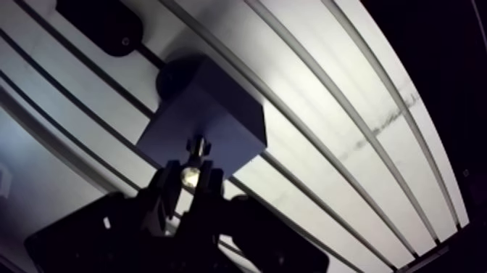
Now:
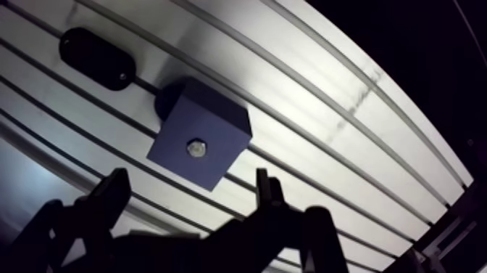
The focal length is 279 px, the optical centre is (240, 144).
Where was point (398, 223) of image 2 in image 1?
[387, 250]
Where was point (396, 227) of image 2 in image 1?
[383, 253]
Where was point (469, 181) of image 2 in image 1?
[465, 222]
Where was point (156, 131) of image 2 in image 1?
[153, 109]
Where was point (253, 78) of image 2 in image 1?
[278, 73]
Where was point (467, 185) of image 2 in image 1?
[462, 226]
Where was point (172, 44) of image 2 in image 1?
[191, 14]
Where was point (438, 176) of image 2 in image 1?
[438, 212]
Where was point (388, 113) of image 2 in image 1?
[410, 141]
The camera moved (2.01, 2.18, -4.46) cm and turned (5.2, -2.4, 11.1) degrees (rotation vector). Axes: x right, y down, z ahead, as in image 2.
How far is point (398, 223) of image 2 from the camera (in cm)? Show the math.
Match in image 1: (387, 250)
Lens distortion: too large to triangulate
Depth by eye ≈ 42.0 cm
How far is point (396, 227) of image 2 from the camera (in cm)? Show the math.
Match in image 1: (383, 253)
Lens distortion: too large to triangulate
Depth by eye ≈ 42.3 cm
